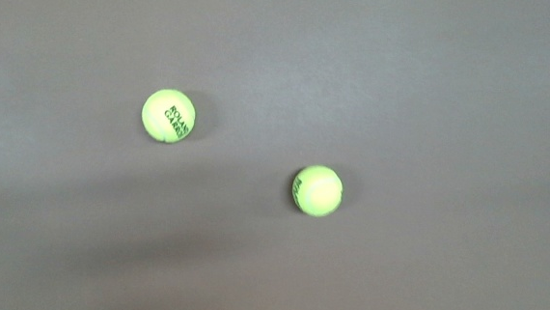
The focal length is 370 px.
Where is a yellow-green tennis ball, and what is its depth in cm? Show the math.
Location: (169, 114)
Opposite edges: (142, 115), (194, 115)
Size in the image = 194 - 142 = 52 px
True size ≈ 6.7 cm
Distance from the camera = focal length · true size / size in the image = 370 · 6.7 / 52 = 47.7 cm
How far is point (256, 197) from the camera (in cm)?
55.5
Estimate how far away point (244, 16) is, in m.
0.500
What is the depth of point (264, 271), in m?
0.582
